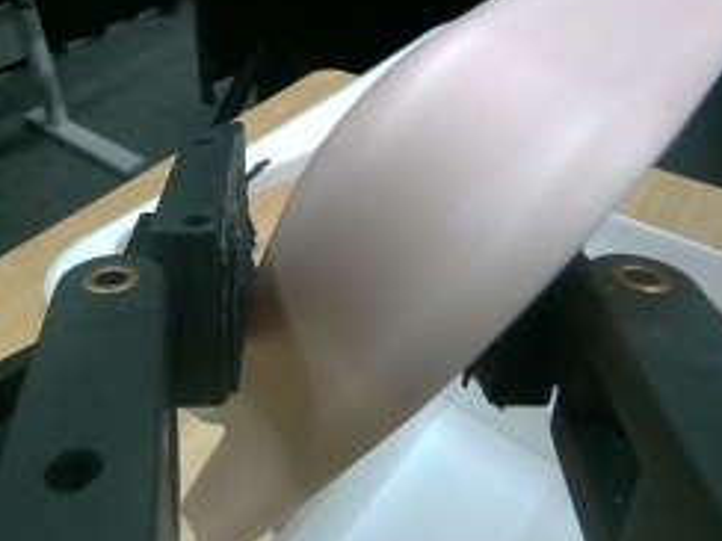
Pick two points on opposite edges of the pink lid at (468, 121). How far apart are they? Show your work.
True size ≈ 3.1 cm
Opposite edges: (402, 59), (588, 233)
Apparent size = sqrt((588 - 402)^2 + (233 - 59)^2) = 255 px
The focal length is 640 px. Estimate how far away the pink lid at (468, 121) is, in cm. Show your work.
Distance = focal length * true size / apparent size = 640 * 3.1 / 255 = 7.8 cm
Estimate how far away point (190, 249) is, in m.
0.08
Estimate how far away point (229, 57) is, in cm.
161.7
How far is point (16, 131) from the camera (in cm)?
193.6
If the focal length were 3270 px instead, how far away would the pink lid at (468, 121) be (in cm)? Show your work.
Distance = focal length * true size / apparent size = 3270 * 3.1 / 255 = 39.8 cm
